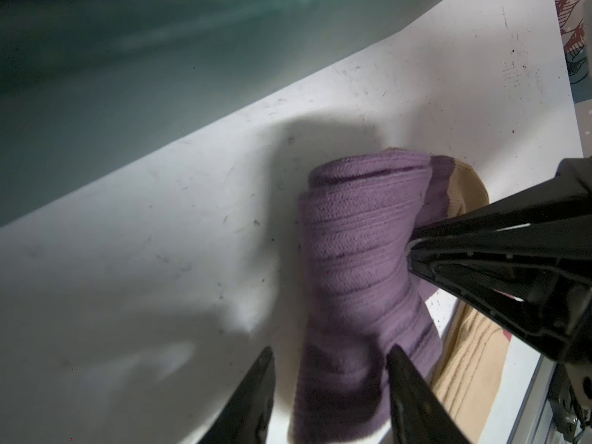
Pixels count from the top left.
Prompt: How far in front of the tool tip does the purple sock at (361,204) sit along the approach axis, ignoring sideways offset (mm)?
Response: 23 millimetres

Prompt: Could you work out how far sideways the hand needs to shift to line up with the purple sock at (361,204) (mm)?
Response: right 12 millimetres

Prompt: In the end effector frame, what up/down move lines me up with the purple sock at (361,204) (mm)?
Response: up 49 millimetres

